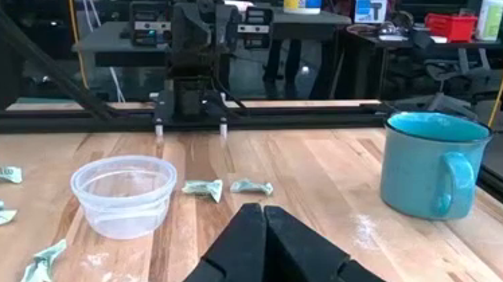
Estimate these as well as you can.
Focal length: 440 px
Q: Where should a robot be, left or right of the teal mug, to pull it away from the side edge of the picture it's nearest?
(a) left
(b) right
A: a
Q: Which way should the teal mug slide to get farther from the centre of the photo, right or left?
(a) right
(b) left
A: a
